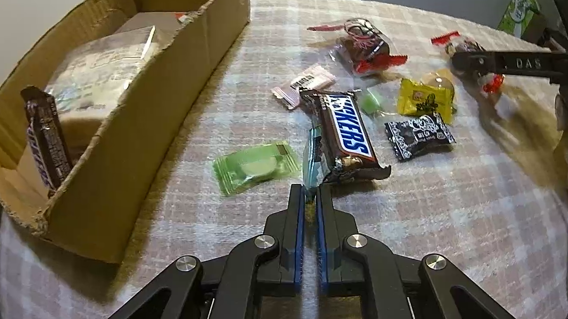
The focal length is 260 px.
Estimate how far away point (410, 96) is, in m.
0.181
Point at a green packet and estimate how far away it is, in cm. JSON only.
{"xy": [242, 169], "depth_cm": 13.5}
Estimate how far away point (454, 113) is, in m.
0.190
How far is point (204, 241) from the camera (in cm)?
11.2
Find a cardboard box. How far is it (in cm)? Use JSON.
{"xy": [175, 81], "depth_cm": 13.1}
